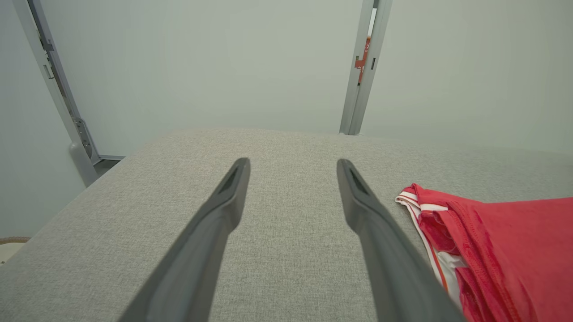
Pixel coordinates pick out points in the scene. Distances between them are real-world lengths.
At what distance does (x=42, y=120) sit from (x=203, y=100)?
1.397 ft

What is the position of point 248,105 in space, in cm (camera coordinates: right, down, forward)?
(-13.2, -17.2, 77.1)

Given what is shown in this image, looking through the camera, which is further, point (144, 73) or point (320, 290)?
point (144, 73)

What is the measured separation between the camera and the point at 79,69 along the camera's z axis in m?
0.726

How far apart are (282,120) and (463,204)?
0.622 meters

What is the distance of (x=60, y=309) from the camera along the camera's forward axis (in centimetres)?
16.8

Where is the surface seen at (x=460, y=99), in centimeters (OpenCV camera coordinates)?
(59.7, -18.6, 72.8)

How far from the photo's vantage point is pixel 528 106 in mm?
727

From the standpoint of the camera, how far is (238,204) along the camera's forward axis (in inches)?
3.39

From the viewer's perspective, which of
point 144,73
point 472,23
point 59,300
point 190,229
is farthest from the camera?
point 144,73

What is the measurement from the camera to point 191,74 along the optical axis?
28.50 inches

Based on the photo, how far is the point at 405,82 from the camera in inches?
28.00

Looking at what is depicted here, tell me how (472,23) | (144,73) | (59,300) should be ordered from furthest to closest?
(144,73)
(472,23)
(59,300)

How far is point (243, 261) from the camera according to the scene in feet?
0.706

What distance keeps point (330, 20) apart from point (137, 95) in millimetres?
700

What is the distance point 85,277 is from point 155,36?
715 mm

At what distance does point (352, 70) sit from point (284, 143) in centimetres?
43.0

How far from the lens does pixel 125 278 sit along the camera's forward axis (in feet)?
0.643

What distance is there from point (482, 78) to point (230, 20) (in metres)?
0.824

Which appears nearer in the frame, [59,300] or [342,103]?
[59,300]

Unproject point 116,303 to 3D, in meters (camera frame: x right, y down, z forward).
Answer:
(-0.146, 0.129, 0.178)

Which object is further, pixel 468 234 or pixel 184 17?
pixel 184 17

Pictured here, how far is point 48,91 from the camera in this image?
0.544m
